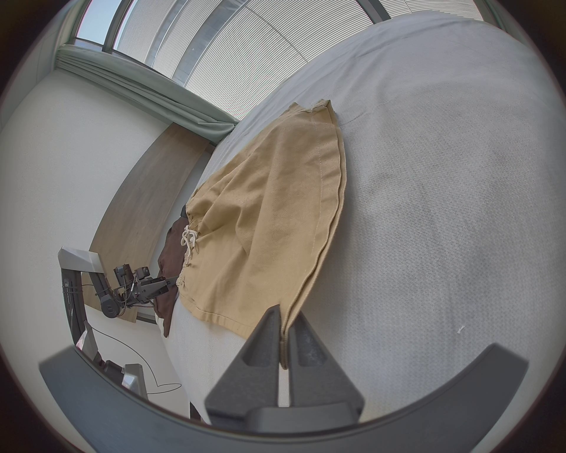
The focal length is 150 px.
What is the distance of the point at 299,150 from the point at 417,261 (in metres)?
0.133

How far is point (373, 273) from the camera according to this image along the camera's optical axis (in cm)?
8.9

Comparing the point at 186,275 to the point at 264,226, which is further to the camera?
the point at 186,275

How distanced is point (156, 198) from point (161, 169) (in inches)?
9.29

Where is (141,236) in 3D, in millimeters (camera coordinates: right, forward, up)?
(-862, 724, -54)

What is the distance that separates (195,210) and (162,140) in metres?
1.141

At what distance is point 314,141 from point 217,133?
1.277 m

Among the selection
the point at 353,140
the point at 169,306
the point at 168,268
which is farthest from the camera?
the point at 168,268

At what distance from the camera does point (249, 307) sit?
0.460 ft

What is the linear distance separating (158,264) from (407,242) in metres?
0.699

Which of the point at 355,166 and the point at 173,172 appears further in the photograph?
the point at 173,172

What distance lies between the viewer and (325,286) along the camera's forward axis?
110mm

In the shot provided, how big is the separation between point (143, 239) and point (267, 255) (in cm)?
102.2

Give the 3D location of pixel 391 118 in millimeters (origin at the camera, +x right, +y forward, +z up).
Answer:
(110, 112, 109)

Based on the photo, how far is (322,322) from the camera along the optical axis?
99 mm

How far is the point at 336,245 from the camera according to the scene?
0.381 feet

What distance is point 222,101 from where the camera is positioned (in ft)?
3.099

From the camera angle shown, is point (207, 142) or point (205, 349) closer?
point (205, 349)

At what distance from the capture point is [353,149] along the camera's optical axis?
136 millimetres

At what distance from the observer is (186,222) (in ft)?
1.620

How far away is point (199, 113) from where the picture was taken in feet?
3.088

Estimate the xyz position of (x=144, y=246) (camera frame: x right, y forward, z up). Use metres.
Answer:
(-0.830, 0.725, -0.119)

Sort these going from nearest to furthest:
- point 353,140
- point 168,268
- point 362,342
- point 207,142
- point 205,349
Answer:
1. point 362,342
2. point 353,140
3. point 205,349
4. point 168,268
5. point 207,142
